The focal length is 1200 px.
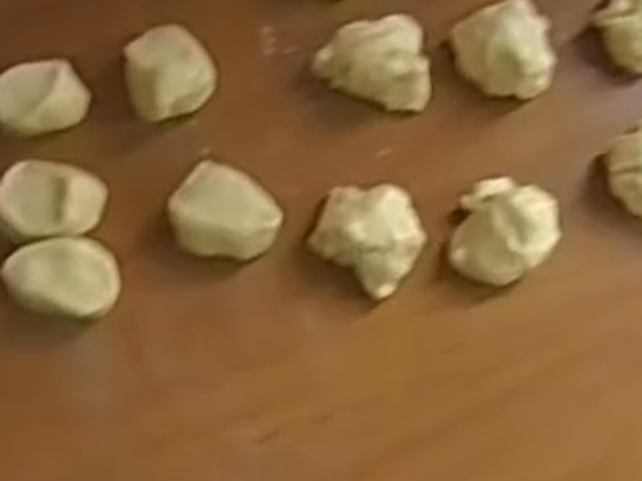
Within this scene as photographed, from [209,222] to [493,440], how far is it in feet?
0.514

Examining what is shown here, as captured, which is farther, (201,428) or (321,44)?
(321,44)

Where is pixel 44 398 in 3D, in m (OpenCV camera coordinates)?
(-0.122, 0.070, 0.526)

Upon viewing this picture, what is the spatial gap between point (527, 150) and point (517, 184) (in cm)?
1.8

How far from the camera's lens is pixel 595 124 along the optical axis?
578 mm

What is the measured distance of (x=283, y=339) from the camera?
1.786ft

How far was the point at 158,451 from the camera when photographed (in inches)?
20.67

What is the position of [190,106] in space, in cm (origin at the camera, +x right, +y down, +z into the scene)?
(-6.2, -6.3, 56.5)

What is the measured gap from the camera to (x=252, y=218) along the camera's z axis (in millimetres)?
539

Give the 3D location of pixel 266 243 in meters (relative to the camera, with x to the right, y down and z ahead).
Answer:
(-0.025, 0.001, 0.545)

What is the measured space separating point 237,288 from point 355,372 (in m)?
0.065

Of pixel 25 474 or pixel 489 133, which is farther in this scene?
pixel 489 133

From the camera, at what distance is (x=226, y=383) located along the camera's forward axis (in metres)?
0.537

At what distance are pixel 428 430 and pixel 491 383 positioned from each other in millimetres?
35

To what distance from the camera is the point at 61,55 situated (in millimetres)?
574

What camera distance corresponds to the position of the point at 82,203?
54.0 centimetres

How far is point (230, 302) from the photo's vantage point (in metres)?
0.547

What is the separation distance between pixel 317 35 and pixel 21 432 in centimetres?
23.5

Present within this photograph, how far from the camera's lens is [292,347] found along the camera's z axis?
1.786 feet

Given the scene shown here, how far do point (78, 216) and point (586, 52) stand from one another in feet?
0.836
